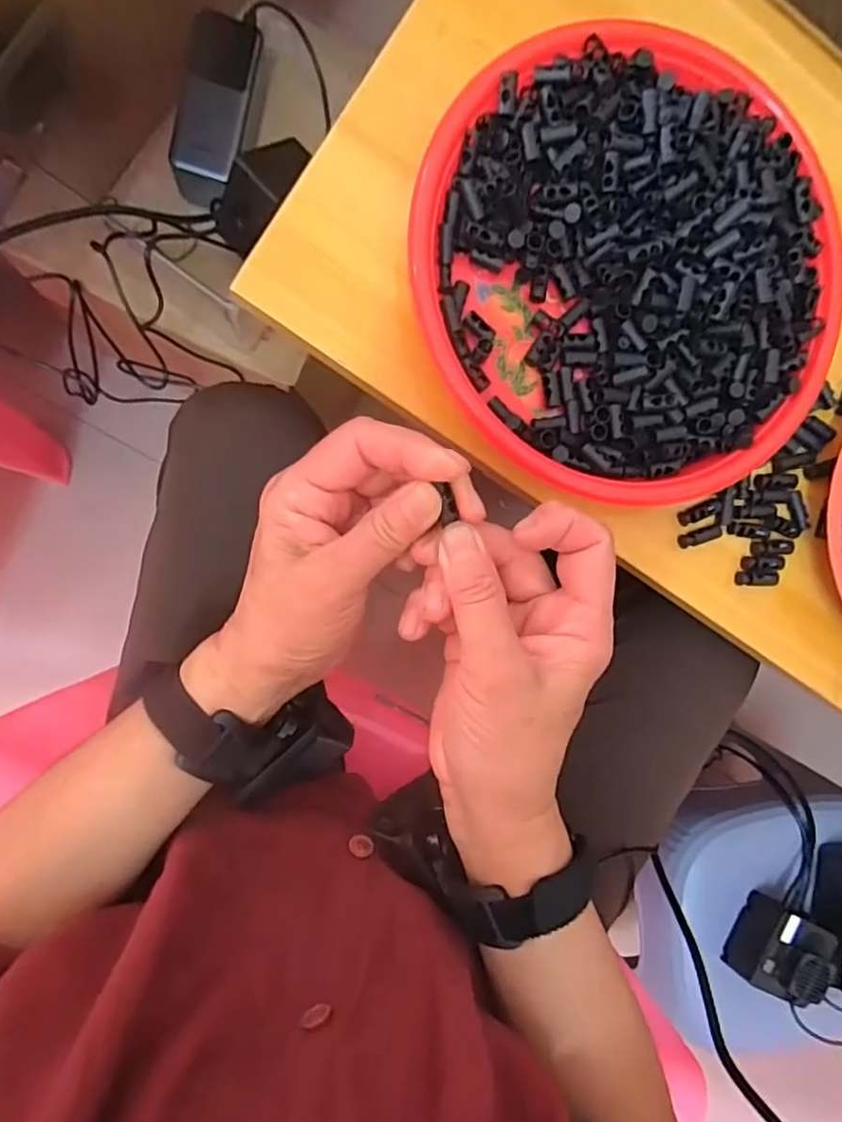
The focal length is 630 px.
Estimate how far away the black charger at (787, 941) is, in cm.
60.2
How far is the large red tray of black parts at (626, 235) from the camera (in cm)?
33.7
